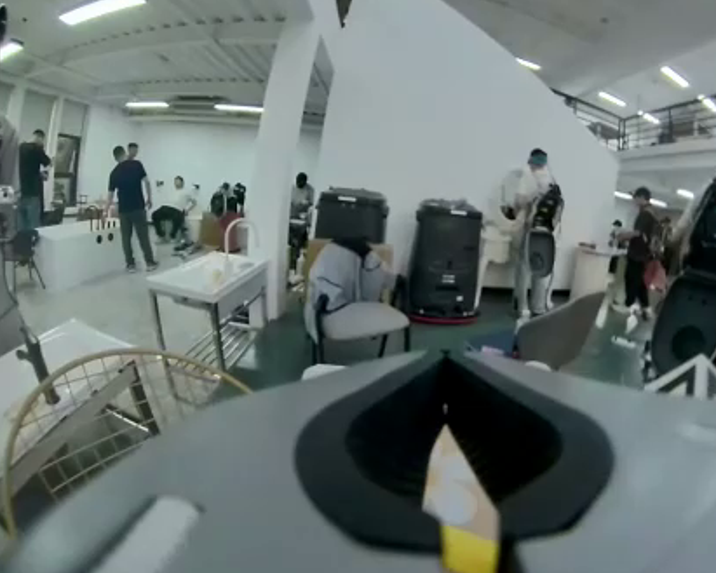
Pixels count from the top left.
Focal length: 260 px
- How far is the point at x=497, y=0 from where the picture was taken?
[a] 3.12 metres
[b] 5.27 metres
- [a]
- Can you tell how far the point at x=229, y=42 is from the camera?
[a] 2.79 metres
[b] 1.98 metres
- [b]
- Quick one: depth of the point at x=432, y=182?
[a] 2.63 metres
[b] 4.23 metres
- [a]
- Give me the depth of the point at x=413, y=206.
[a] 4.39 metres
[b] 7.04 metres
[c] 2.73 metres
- [c]
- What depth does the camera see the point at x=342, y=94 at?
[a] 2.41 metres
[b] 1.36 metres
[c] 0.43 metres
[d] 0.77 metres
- [a]
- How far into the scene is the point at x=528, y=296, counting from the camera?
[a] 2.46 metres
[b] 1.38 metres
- [a]
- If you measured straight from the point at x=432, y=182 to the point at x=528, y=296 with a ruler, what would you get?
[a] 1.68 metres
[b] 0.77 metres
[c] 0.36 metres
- [a]
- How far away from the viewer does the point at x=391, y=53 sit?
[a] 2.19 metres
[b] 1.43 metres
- [a]
